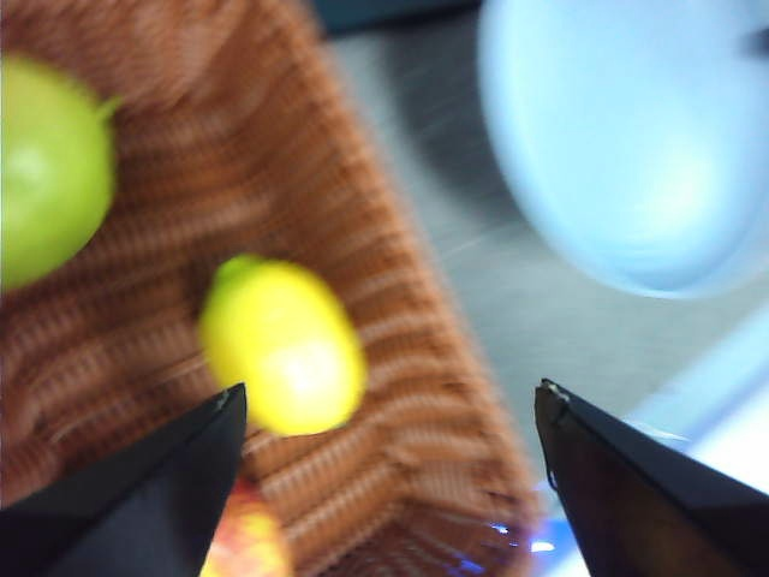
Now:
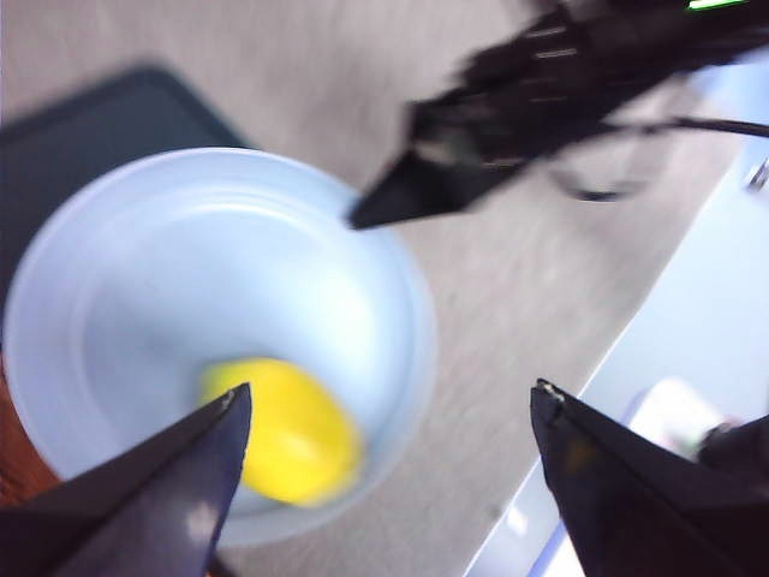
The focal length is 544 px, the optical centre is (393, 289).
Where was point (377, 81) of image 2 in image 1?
out of view
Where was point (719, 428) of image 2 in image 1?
out of view
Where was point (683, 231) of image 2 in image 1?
out of view
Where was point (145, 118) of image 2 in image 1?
out of view
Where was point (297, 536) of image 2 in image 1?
on the gripper
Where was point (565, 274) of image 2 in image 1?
out of view
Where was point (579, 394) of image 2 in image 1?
[766, 321]
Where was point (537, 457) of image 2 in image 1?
[712, 360]
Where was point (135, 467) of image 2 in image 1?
on the gripper
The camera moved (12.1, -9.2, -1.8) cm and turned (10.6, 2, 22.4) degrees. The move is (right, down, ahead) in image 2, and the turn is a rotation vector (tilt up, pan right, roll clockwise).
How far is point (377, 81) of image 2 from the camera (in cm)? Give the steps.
In image 1: out of view, so can't triangulate
Depth by eye ≈ 53.9 cm
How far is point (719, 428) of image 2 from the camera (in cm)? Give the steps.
In image 1: out of view, so can't triangulate
Depth by eye ≈ 46.1 cm
